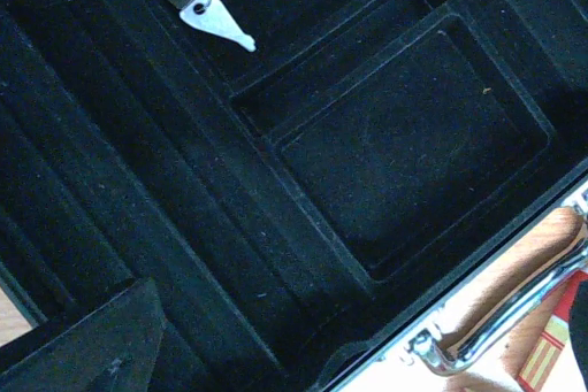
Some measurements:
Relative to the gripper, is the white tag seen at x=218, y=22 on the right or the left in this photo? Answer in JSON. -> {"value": "left"}
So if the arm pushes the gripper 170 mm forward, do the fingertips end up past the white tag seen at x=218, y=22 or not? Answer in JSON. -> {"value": true}
